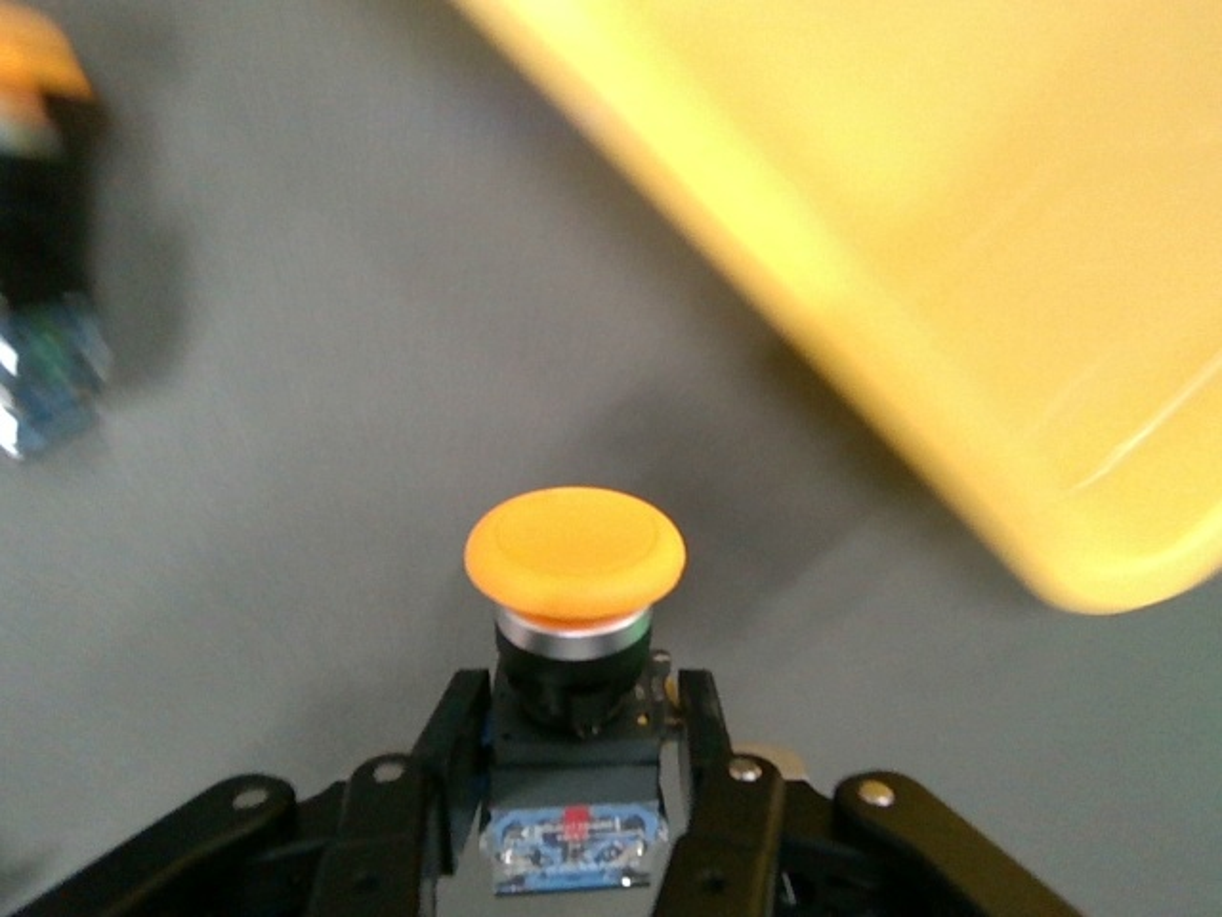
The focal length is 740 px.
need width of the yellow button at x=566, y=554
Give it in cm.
~3.7 cm
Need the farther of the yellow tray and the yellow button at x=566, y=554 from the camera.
The yellow tray
